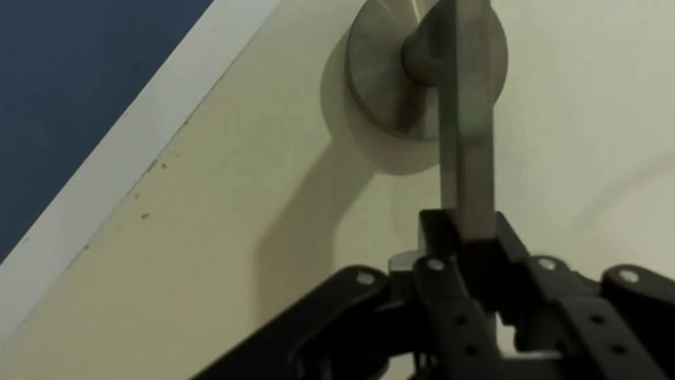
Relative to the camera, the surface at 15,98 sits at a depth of 13 in.
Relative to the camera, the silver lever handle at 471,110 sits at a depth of 6 in.
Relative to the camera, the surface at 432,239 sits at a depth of 6 in.
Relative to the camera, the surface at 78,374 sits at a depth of 13 in.
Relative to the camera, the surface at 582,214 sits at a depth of 12 in.
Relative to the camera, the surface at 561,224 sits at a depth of 12 in.
